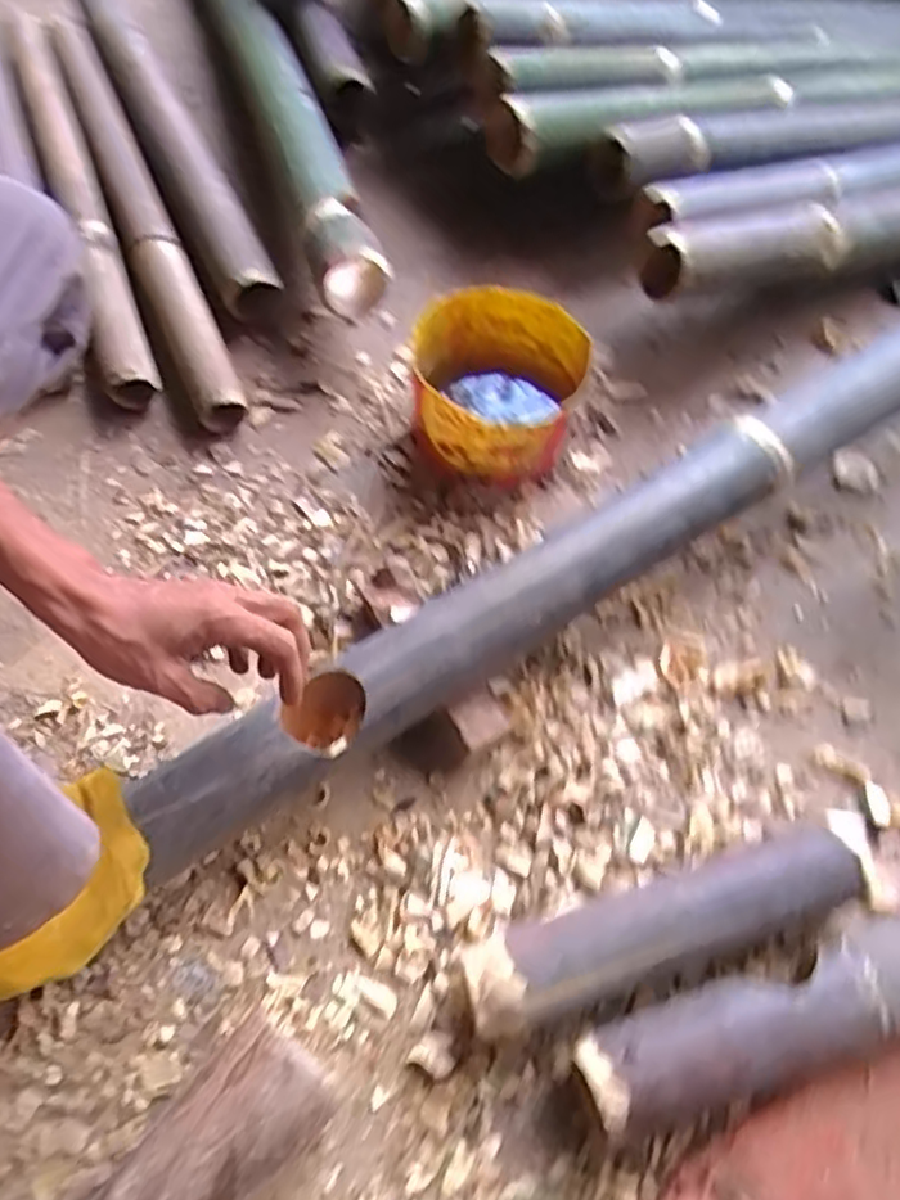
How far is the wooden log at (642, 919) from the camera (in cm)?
52.1
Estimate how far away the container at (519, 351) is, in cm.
73.3
